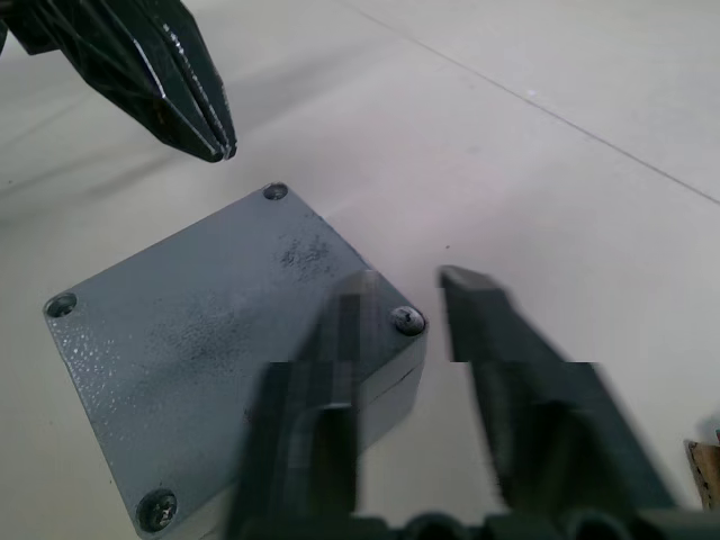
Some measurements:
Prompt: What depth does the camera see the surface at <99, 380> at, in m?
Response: Approximately 0.104 m.

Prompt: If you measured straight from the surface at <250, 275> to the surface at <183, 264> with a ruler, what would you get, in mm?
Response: It's about 20 mm.

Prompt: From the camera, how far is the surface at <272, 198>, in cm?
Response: About 14.6 cm.

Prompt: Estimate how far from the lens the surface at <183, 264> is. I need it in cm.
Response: I'd estimate 12.4 cm.

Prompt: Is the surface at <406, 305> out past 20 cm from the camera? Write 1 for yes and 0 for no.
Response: 0

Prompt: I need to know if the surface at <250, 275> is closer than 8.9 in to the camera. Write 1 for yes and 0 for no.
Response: 1

